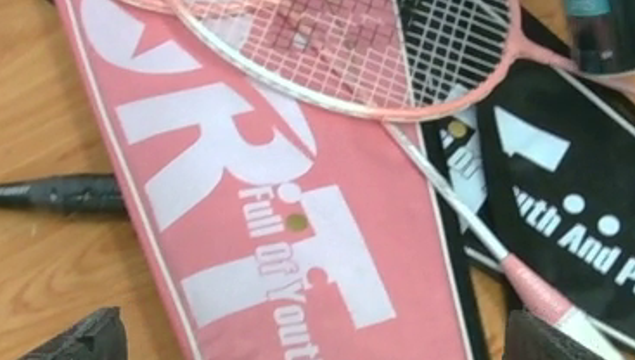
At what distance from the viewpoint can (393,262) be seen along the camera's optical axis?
40.5 centimetres

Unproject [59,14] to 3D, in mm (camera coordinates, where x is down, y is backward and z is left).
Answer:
(-100, -465, 158)

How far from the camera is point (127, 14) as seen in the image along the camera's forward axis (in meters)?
0.469

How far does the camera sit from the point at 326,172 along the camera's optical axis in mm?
425

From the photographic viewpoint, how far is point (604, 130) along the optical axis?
489mm

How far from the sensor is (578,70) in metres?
0.479

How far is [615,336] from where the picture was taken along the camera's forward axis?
1.371 ft

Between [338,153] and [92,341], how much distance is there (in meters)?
0.320

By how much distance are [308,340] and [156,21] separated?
0.740ft

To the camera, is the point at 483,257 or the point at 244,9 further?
the point at 244,9

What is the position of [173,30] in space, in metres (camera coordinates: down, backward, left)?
(-0.091, -0.469, 0.088)

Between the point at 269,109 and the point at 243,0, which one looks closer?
the point at 269,109

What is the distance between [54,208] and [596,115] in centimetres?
34.4

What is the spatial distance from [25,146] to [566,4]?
13.13 inches

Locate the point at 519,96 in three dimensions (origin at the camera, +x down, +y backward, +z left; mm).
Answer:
(-55, -502, -135)

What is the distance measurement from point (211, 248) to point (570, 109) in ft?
0.853

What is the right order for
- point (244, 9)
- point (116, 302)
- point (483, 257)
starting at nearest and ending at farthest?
point (116, 302) < point (483, 257) < point (244, 9)

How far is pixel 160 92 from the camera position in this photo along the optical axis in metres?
0.440

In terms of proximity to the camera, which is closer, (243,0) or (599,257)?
(599,257)

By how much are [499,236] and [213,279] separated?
0.174 m

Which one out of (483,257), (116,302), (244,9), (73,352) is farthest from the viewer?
(244,9)

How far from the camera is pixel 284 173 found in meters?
0.419

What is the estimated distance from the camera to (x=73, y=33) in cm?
45.6
